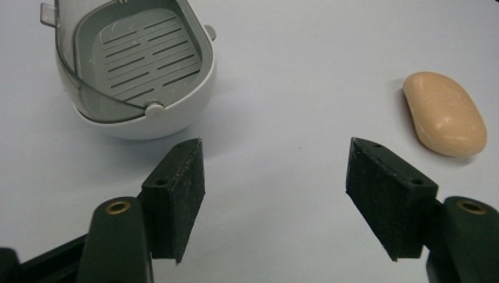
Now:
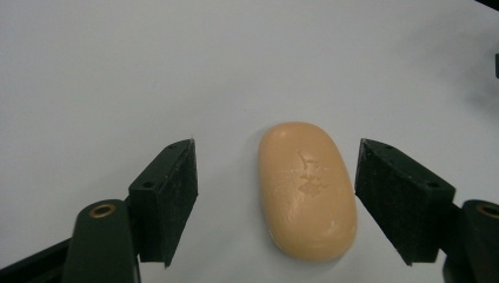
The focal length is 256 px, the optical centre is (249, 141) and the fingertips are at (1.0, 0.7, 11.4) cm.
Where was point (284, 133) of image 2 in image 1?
[421, 79]
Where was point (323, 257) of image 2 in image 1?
[462, 152]
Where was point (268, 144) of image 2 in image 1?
[412, 82]
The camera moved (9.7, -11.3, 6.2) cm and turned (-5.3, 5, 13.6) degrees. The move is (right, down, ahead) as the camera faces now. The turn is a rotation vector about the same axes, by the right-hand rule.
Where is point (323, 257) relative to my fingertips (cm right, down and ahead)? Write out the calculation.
Same point in image 1: (462, 152)
Lens distortion: small
Without the rotation = (462, 152) rotated by (5.3, -5, -13.6) degrees = (423, 83)
Shift in y = 83 - 257 = -174 px
Pixels from centre = 83 - 141 = -58 px
Depth = (focal length * move down - pixels from centre * move ahead) / shift = (256 * (-11.3) - (-58) * 6.2) / (-174) = (-2892.8 - (-359.6)) / (-174) = -2533.2 / (-174) = 14.6 cm
Right of the camera = (x - centre x) * depth / focal length = (323 - 249) * 14.6 / 256 = 4.2 cm
Down from the camera = (y - centre y) * depth / focal length = (257 - 141) * 14.6 / 256 = 6.6 cm
Offset = (right, down, depth) - fingertips = (4.2, 6.6, 14.6) - (1.0, 0.7, 11.4) = (3.2, 5.9, 3.2) cm
If I closed now, would that point be between the fingertips? no
